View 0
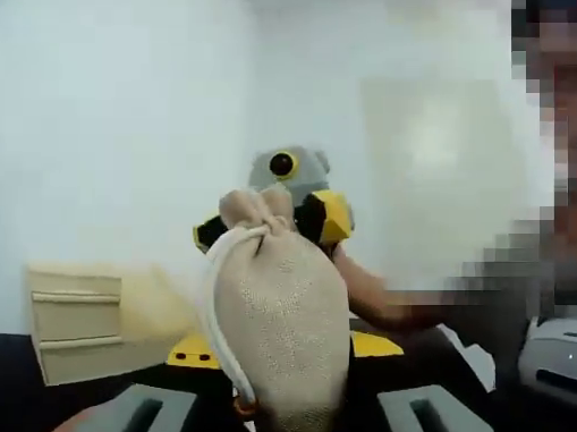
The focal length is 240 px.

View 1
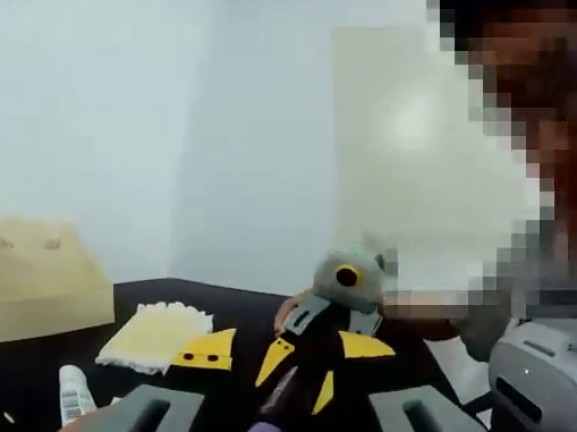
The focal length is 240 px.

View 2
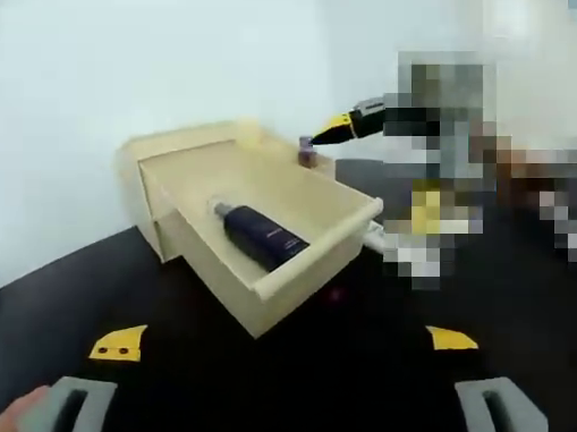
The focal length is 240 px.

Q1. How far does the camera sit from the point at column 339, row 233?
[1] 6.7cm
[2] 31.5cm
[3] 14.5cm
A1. 3

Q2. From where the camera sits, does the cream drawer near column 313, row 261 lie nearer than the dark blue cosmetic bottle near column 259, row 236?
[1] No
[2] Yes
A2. 2

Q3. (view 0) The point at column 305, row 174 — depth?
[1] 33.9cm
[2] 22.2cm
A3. 2

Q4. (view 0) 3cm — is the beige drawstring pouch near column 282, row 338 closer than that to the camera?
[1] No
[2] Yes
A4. 1

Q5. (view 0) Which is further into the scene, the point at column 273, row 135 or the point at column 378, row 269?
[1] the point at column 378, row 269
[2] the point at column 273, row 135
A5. 2

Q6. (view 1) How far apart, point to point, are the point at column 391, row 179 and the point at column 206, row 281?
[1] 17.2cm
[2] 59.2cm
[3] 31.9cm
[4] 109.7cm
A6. 2

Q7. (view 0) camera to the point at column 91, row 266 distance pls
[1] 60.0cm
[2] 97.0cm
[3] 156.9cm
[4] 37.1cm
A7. 4

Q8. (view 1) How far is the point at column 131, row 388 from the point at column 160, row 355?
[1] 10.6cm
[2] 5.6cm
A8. 2

